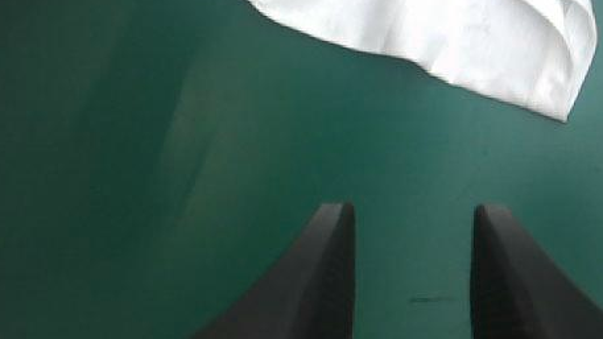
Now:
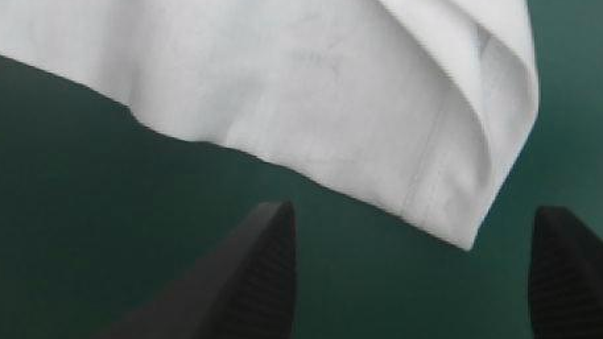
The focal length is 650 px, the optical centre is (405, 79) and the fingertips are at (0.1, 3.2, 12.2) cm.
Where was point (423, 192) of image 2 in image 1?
[538, 88]
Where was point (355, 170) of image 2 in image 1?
[500, 83]
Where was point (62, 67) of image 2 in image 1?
[342, 40]
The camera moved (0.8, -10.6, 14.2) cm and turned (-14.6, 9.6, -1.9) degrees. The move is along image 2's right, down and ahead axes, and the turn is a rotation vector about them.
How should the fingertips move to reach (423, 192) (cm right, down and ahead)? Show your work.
Same point in image 1: (538, 88)
Lens distortion: small
With the camera's turn undone = (538, 88) rotated by (14.6, -9.6, 1.9) degrees = (431, -77)
Disparity in y = -77 − 192 = -269 px
Pixels from centre = -77 − 79 = -156 px
Depth = (focal length × move down − pixels from centre × move ahead) / disparity = (650 × (-10.6) − (-156) × 14.2) / (-269) = (-6890 − (-2215.2)) / (-269) = -4674.8 / (-269) = 17.4 cm
Right of the camera = (x − centre x) × depth / focal length = (423 − 405) × 17.4 / 650 = 0.5 cm
Down from the camera = (y − centre y) × depth / focal length = (192 − 79) × 17.4 / 650 = 3.0 cm
From the fingertips = (right, down, depth) − fingertips = (0.5, 3.0, 17.4) − (0.1, 3.2, 12.2) = (0.4, -0.2, 5.2) cm
Between the fingers? no
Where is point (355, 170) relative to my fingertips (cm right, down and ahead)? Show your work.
Same point in image 1: (500, 83)
Lens distortion: small
With the camera's turn undone = (500, 83) rotated by (14.6, -9.6, 1.9) degrees = (394, -84)
Disparity in y = -84 − 170 = -254 px
Pixels from centre = -84 − 79 = -163 px
Depth = (focal length × move down − pixels from centre × move ahead) / disparity = (650 × (-10.6) − (-163) × 14.2) / (-254) = (-6890 − (-2314.6)) / (-254) = -4575.4 / (-254) = 18.0 cm
Right of the camera = (x − centre x) × depth / focal length = (355 − 405) × 18.0 / 650 = -1.4 cm
Down from the camera = (y − centre y) × depth / focal length = (170 − 79) × 18.0 / 650 = 2.5 cm
From the fingertips = (right, down, depth) − fingertips = (-1.4, 2.5, 18.0) − (0.1, 3.2, 12.2) = (-1.5, -0.7, 5.8) cm
Between the fingers? no
